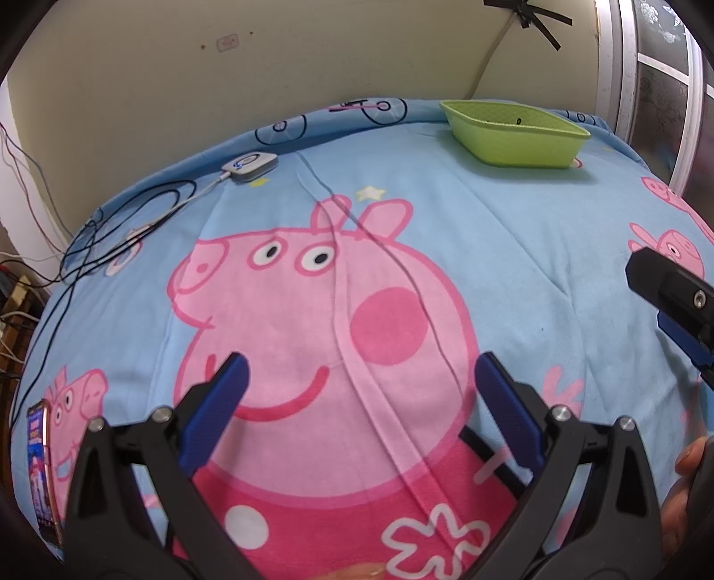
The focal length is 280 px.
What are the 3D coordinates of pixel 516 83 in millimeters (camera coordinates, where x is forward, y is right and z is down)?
(349, 292, -374)

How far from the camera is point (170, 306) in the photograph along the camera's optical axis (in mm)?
181

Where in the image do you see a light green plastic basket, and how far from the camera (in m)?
(513,136), 0.220 m

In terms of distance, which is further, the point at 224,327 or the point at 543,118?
the point at 543,118

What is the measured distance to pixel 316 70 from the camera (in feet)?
1.048

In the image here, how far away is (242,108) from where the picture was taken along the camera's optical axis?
0.337 metres

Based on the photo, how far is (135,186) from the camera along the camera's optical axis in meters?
0.358

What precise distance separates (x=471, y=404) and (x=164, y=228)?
0.365m

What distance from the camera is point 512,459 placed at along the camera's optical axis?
0.088 m

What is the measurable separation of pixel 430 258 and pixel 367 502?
14.4 centimetres

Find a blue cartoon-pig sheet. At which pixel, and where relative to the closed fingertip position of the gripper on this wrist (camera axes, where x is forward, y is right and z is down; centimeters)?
(469, 232), offset (5.6, 7.9, -7.2)

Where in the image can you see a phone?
[40, 469]

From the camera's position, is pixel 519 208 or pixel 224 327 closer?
pixel 224 327

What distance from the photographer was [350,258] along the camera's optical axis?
0.607 feet

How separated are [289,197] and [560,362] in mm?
264

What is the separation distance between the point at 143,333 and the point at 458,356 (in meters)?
0.222

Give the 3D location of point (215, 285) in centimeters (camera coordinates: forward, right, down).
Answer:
(18.9, -11.0, 0.1)

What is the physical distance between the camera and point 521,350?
121 millimetres

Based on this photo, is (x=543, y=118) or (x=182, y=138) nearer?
(x=543, y=118)

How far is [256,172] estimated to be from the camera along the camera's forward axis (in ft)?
1.049
